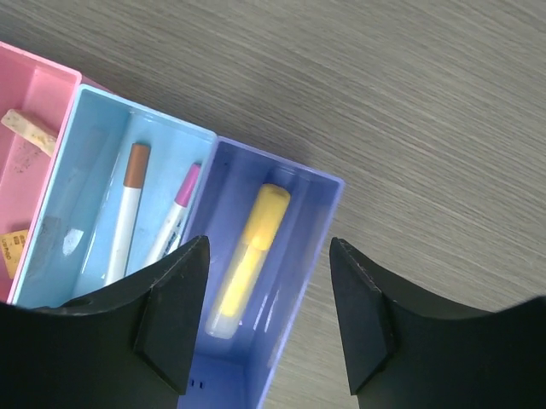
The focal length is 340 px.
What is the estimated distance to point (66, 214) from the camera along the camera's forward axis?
0.645 feet

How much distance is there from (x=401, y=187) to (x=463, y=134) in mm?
64

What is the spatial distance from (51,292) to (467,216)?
0.305 metres

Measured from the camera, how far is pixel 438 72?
250 millimetres

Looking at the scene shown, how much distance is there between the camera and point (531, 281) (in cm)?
27.3

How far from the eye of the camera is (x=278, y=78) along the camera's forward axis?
9.57 inches

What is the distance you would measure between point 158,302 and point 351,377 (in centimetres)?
6.8

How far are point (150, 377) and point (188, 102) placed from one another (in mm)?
201

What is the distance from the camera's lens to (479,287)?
0.887ft

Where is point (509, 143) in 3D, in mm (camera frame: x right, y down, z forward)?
(185, -48, 259)

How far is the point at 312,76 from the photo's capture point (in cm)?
24.5

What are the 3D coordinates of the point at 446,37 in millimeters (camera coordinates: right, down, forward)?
(129, -125, 248)

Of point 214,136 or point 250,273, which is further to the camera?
point 250,273

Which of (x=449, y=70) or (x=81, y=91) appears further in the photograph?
(x=449, y=70)

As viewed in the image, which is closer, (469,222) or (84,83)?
(84,83)

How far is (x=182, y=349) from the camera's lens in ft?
0.352

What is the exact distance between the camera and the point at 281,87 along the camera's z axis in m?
0.244

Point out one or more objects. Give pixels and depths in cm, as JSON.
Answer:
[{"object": "yellow marker", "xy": [250, 260], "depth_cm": 23.7}, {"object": "purple bin", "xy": [316, 221], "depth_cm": 20.4}]
